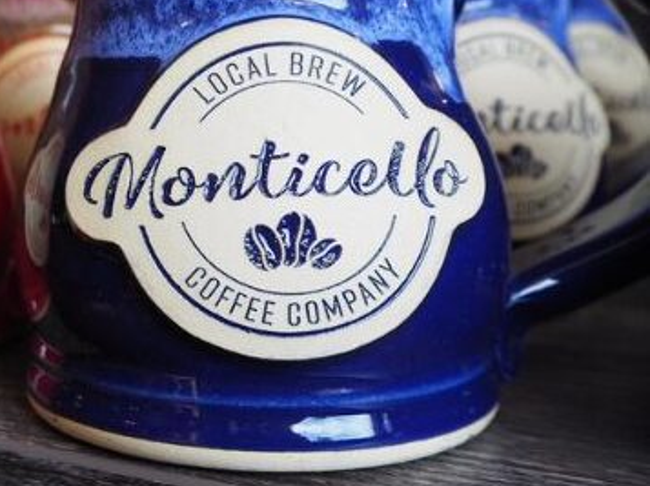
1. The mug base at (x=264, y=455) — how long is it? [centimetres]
It's 8.9 cm long.
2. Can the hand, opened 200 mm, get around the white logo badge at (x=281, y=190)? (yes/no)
Yes
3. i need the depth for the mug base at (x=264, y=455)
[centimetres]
About 36.6 cm.
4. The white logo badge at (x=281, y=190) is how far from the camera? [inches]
Approximately 14.2 in.
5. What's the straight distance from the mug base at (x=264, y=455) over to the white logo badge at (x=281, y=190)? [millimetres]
approx 53 mm
